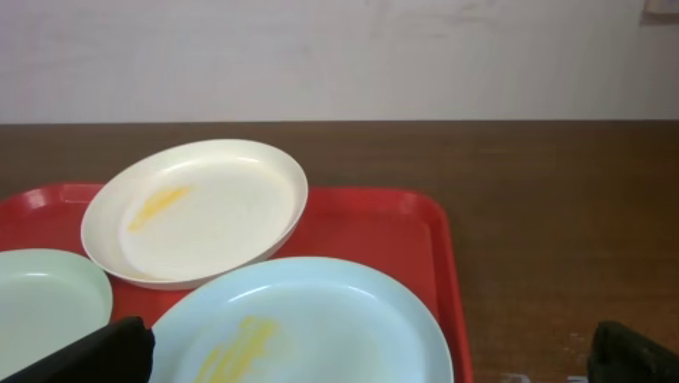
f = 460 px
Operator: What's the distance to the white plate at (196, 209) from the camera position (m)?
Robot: approximately 0.42 metres
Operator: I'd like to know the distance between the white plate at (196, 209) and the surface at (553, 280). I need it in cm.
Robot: approximately 31 centimetres
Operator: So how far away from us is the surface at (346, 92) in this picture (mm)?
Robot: approximately 604 millimetres
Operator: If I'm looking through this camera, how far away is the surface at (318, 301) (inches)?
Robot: approximately 13 inches
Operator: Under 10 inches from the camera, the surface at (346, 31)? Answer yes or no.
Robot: no
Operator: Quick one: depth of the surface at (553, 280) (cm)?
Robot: approximately 34 centimetres
